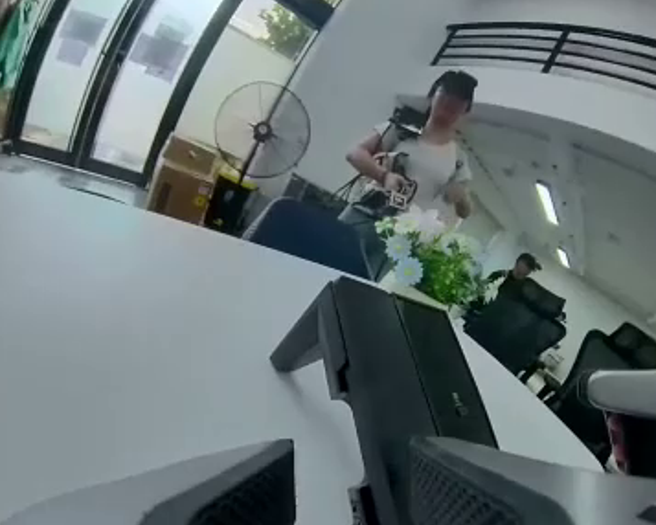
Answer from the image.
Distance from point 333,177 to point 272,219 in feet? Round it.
About 10 feet.
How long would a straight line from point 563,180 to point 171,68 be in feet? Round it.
About 14 feet.
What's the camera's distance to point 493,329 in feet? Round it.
About 5 feet.
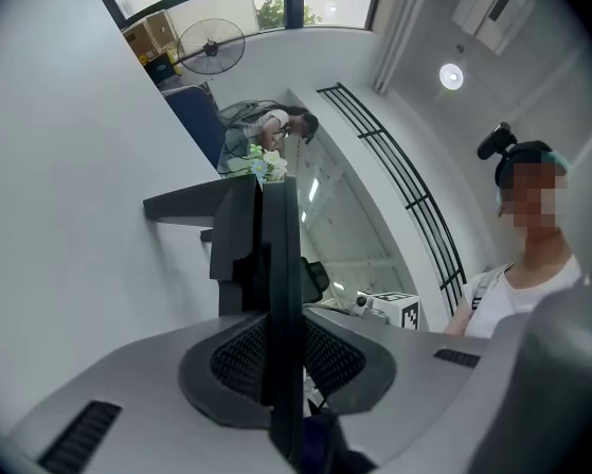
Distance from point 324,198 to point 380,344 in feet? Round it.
About 13 feet.
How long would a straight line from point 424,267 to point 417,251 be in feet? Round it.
About 1 foot.
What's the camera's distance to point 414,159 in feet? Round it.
About 8 feet.
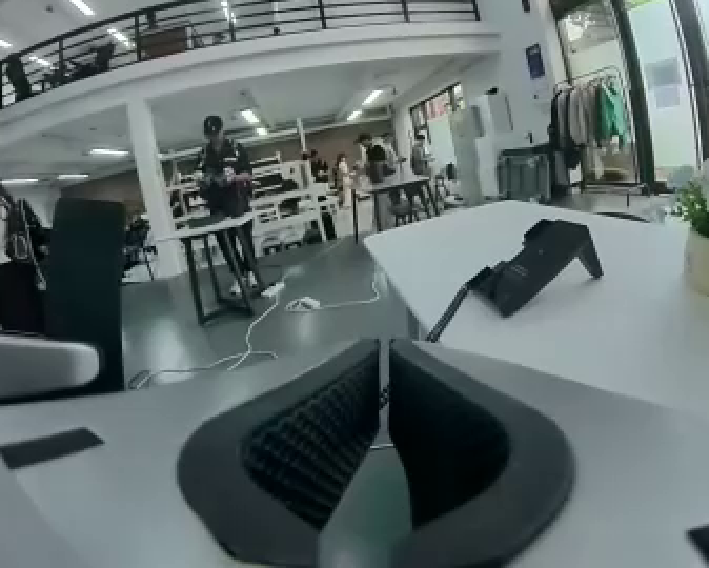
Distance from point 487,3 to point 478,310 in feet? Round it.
About 18 feet.
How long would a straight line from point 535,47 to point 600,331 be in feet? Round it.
About 15 feet.
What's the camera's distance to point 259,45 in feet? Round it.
About 10 feet.
